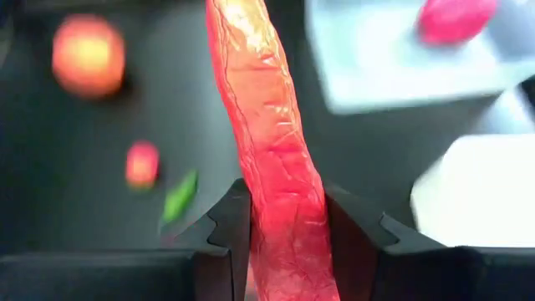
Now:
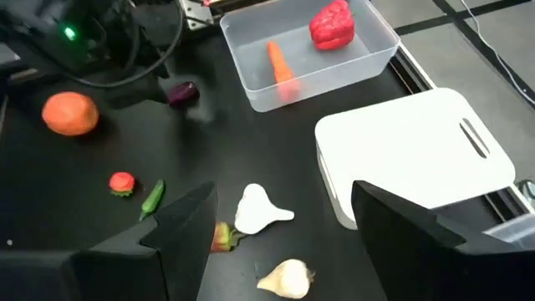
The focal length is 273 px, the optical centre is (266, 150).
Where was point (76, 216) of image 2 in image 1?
[77, 198]
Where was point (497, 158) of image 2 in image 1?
out of view
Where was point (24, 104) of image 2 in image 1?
[36, 37]
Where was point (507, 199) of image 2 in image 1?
out of view
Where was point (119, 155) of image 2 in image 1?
[143, 128]
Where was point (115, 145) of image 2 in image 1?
[141, 113]
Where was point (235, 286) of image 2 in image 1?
out of view
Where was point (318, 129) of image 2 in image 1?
[449, 158]
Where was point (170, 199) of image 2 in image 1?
[202, 203]
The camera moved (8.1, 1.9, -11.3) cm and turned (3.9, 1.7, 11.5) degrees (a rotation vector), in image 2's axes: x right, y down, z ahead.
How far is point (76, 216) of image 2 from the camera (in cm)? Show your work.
Match in image 1: (77, 198)
Lens distortion: small
Corrected for the turn = (77, 198) rotated by (-3.9, -1.7, -11.5) degrees = (77, 258)
Parallax in y = 258 − 216 = 42 px
Pixels from centre = 258 − 150 = 108 px
Depth = (focal length × move down − pixels from centre × move ahead) ÷ parallax = (273 × 1.9 − 108 × (-11.3)) ÷ 42 = (518.7 − (-1220.4)) ÷ 42 = 1739.1 ÷ 42 = 41.4 cm
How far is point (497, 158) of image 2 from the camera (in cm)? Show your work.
Match in image 1: out of view, so can't triangulate
Depth ≈ 31.3 cm
